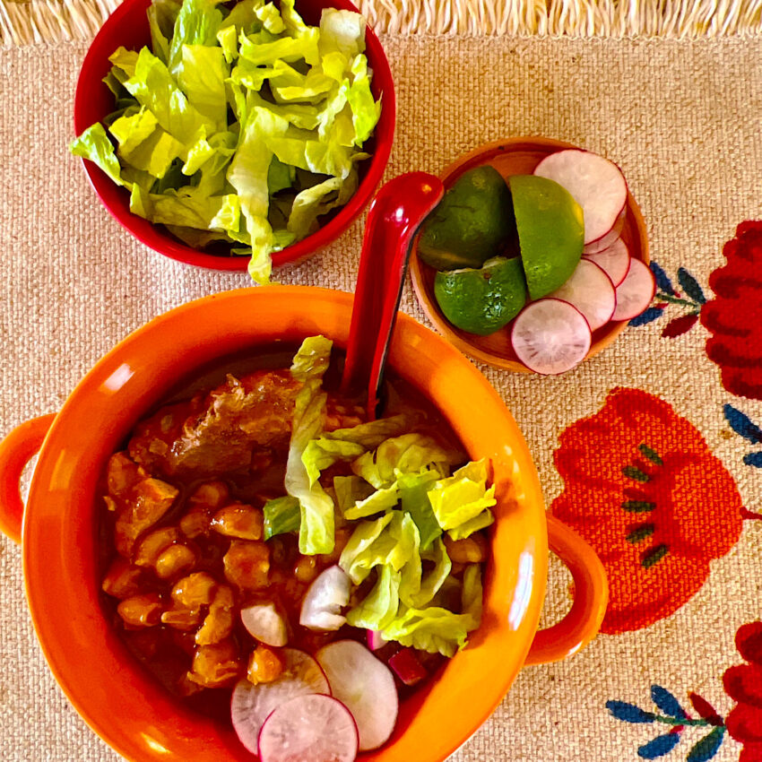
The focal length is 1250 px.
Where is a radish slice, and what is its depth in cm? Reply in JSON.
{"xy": [362, 688], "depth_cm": 48.6}
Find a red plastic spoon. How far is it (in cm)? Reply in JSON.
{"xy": [385, 278], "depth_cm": 44.5}
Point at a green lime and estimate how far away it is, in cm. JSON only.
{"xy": [546, 232], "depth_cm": 51.9}
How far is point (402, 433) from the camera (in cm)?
50.4
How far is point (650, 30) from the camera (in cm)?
57.7
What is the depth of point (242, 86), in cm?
53.1
